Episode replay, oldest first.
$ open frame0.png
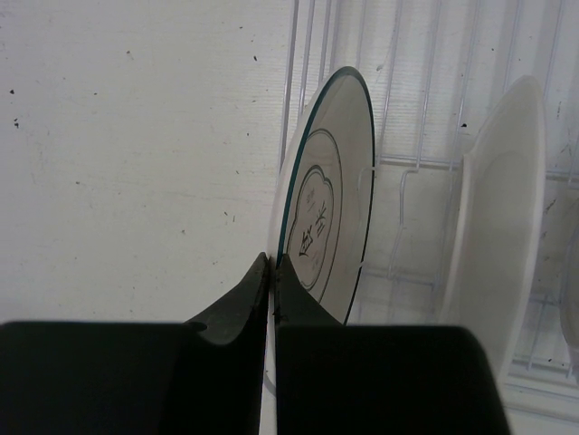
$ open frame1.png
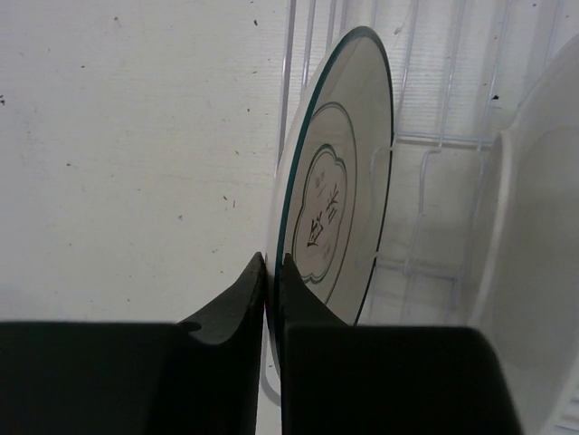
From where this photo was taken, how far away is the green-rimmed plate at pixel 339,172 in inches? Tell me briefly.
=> The depth is 7.6 in.
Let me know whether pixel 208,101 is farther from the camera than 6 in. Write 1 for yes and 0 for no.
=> 1
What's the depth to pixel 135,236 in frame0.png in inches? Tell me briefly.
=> 16.0 in.
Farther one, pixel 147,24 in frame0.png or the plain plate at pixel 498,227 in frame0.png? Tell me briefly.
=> Looks like pixel 147,24 in frame0.png.
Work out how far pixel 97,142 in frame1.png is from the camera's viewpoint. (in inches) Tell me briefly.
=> The camera is 14.7 in from pixel 97,142 in frame1.png.
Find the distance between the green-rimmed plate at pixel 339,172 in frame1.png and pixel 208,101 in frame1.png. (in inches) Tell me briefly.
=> Around 7.7 in, point to point.
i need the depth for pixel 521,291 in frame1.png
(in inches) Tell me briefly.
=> Maybe 5.0 in.
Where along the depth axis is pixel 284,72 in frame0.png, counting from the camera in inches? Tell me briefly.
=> 13.6 in or so.
